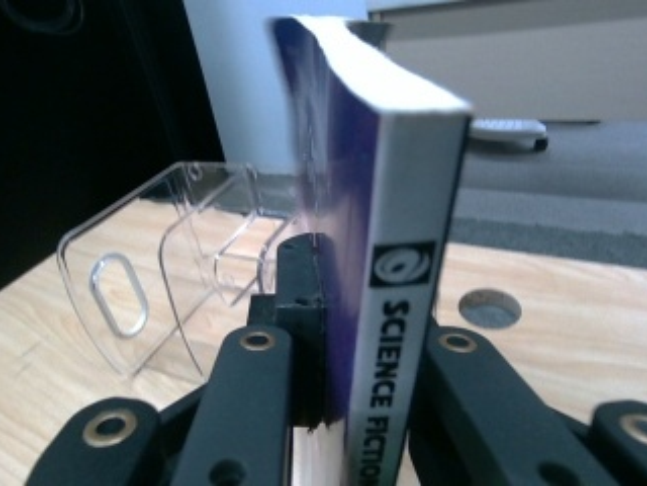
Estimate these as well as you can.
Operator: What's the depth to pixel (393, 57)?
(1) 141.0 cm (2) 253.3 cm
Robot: (1) 141.0 cm
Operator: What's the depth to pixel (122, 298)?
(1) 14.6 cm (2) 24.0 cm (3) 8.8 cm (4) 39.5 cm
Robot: (4) 39.5 cm
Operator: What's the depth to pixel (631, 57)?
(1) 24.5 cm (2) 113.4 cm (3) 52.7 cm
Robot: (2) 113.4 cm
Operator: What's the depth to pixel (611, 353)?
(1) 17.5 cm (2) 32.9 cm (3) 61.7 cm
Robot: (2) 32.9 cm
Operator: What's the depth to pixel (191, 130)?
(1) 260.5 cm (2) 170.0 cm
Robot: (2) 170.0 cm
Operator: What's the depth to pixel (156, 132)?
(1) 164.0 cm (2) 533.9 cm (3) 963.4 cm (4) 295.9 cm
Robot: (1) 164.0 cm
